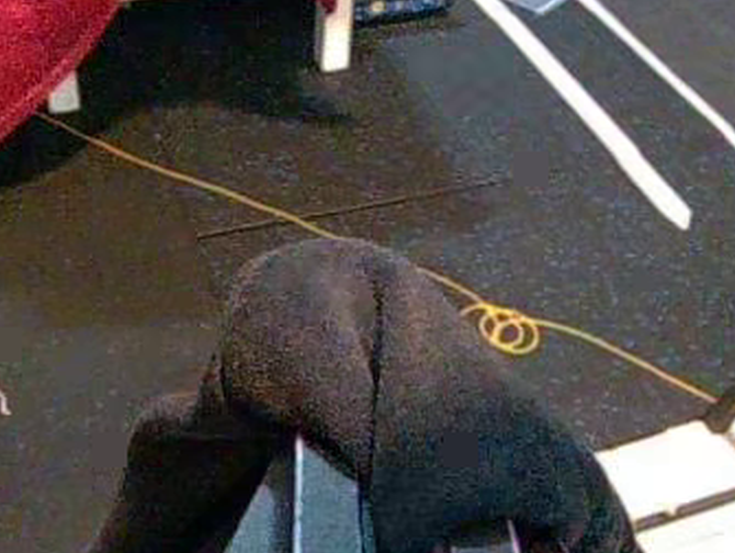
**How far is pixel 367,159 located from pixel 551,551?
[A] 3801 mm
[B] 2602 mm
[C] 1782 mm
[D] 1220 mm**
[D] 1220 mm

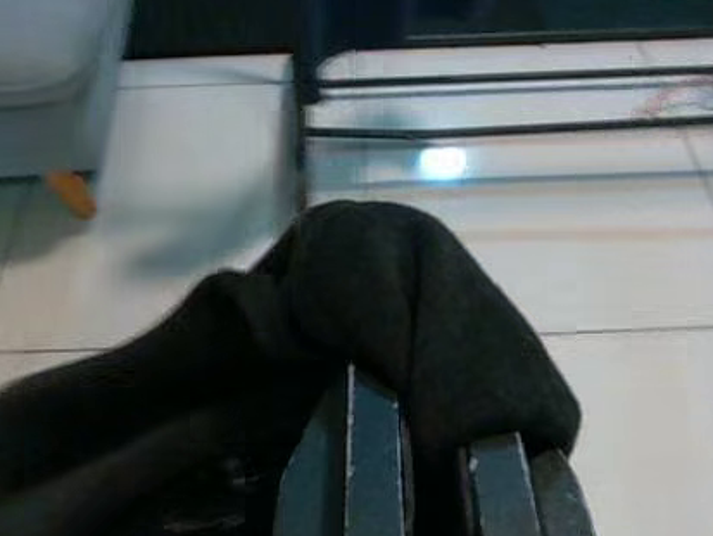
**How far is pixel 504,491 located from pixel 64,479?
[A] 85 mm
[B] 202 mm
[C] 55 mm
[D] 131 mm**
[A] 85 mm

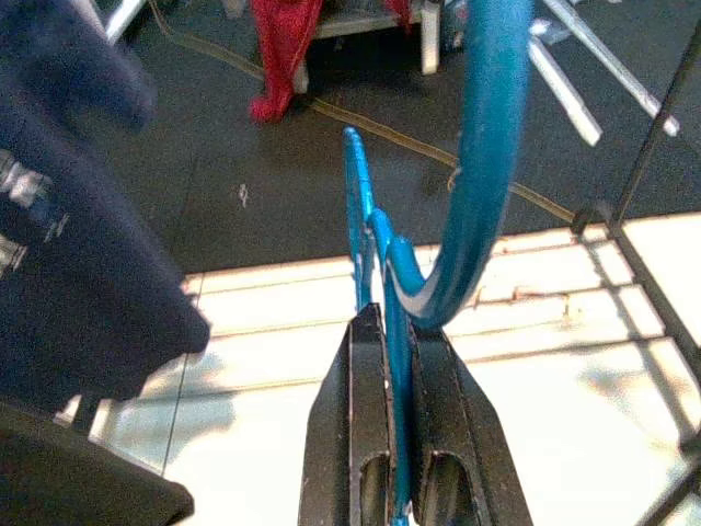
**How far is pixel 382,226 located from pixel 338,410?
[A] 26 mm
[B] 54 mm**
[B] 54 mm

